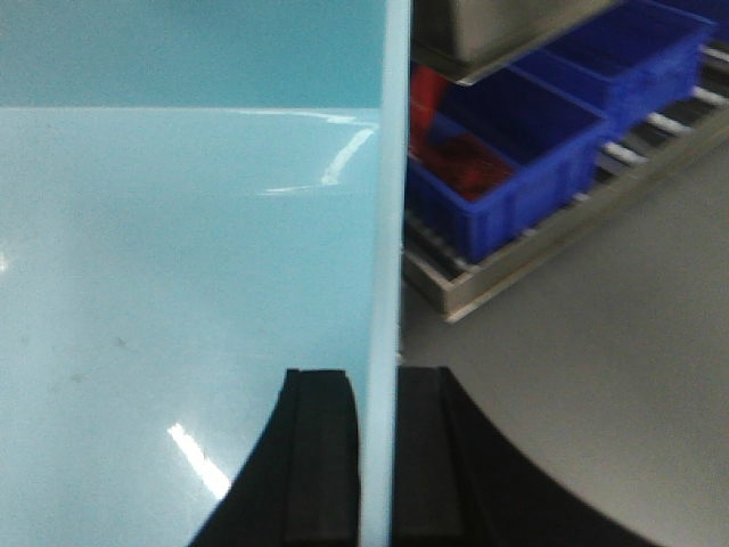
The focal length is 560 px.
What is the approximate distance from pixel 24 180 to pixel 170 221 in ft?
0.192

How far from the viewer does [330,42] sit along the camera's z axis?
0.225 metres

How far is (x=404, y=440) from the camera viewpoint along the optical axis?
9.1cm

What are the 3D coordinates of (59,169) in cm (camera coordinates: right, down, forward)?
(-11.7, -3.3, 21.8)

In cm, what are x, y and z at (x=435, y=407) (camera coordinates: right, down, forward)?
(1.2, 2.6, 9.7)

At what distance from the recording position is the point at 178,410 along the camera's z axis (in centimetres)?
19.6

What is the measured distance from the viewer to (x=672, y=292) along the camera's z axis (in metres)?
1.061

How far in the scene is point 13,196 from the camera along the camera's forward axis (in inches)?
8.53

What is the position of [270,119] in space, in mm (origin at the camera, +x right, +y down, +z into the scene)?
(-38, -55, 228)

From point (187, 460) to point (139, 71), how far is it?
0.151m

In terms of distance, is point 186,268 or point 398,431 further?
point 186,268

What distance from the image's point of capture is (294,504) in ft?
0.255

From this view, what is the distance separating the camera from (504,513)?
2.72 inches

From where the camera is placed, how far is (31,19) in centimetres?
22.3

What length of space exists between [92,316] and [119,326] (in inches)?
0.44

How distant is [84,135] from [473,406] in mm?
194

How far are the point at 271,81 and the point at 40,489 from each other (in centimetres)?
17.1

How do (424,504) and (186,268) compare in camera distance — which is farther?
(186,268)

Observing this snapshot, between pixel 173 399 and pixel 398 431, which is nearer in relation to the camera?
pixel 398 431

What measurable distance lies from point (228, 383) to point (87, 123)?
0.118 metres

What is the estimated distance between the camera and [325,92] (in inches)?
9.03
